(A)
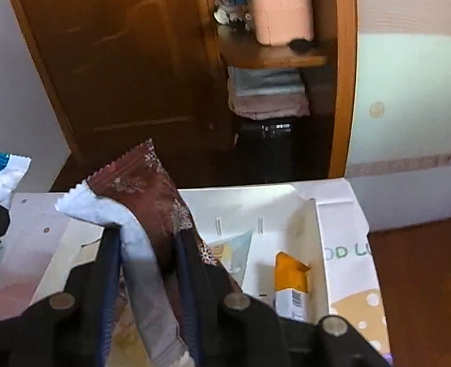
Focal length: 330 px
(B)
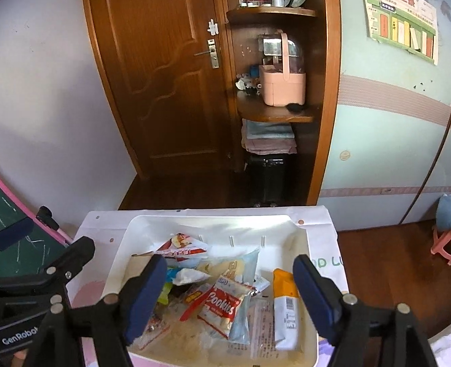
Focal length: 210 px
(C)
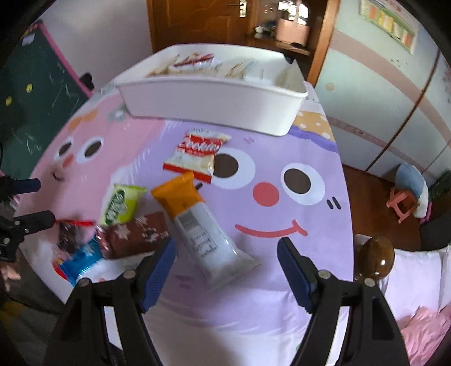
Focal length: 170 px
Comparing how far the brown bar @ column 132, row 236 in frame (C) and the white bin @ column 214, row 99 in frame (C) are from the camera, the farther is the white bin.
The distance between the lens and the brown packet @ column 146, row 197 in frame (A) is 123 millimetres.
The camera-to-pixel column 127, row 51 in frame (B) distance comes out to 1034 millimetres.
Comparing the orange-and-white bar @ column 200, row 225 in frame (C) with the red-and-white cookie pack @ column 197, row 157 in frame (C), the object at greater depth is the red-and-white cookie pack.
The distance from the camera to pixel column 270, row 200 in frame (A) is 424 millimetres.
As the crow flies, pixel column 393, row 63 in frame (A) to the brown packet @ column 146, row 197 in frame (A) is 867 millimetres.
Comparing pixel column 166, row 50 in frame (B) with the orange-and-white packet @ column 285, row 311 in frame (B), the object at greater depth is pixel column 166, row 50 in frame (B).
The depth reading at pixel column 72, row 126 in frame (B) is 922 millimetres.
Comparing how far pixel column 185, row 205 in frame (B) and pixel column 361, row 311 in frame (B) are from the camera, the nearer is pixel column 361, row 311 in frame (B).
